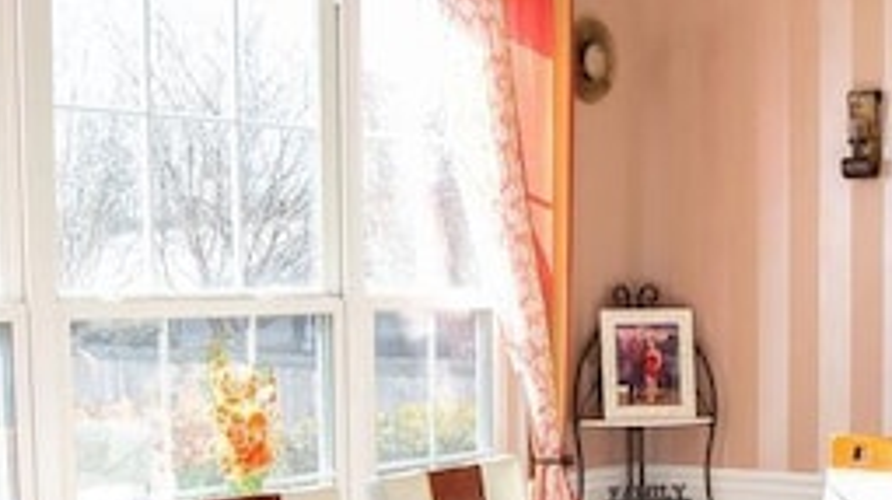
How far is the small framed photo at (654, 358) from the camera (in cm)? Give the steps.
Edges: (648, 306), (649, 423)
True size ≈ 34.9 cm
Size in the image = √((649 − 648)² + (423 − 306)²) = 117 px
Focal length ≈ 1630 px
Depth = focal length × true size ÷ size in the image = 1630 × 34.9 ÷ 117 = 486.2 cm
